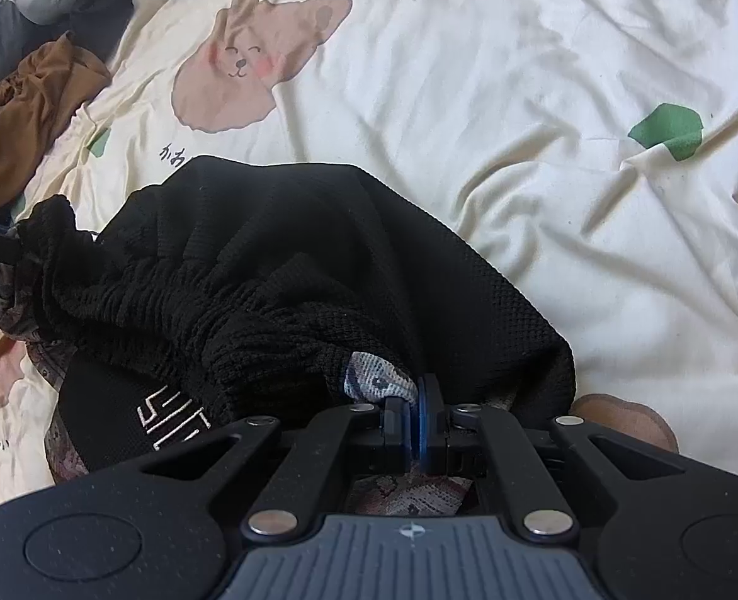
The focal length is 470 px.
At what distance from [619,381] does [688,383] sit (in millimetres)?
32

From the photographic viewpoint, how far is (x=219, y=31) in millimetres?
435

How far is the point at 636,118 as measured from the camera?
0.696ft

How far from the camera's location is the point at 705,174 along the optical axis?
0.185 meters

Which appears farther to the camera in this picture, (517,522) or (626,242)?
(626,242)

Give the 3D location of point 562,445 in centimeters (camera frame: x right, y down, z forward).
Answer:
(3.5, 2.8, 7.9)

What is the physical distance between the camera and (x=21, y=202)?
52.0 centimetres

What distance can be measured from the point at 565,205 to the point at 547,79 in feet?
0.322

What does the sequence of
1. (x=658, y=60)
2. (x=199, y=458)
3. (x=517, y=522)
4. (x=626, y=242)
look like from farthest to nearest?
(x=658, y=60) > (x=626, y=242) > (x=199, y=458) > (x=517, y=522)

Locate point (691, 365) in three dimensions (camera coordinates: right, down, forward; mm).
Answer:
(138, 30, 166)

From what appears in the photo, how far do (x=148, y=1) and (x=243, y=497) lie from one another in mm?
727

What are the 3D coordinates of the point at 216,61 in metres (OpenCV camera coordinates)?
(-0.161, -0.238, 0.415)

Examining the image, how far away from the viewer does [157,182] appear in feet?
1.273

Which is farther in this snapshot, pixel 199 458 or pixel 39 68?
pixel 39 68

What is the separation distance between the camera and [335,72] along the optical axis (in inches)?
12.88

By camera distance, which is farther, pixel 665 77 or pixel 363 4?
pixel 363 4

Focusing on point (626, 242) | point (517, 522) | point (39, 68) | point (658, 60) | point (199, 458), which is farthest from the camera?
point (39, 68)

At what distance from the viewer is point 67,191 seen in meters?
0.482

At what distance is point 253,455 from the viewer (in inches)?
3.05

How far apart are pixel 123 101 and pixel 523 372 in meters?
0.555

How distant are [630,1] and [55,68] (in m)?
0.708

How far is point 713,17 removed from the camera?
20.3 cm

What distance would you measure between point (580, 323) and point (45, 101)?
71.7cm
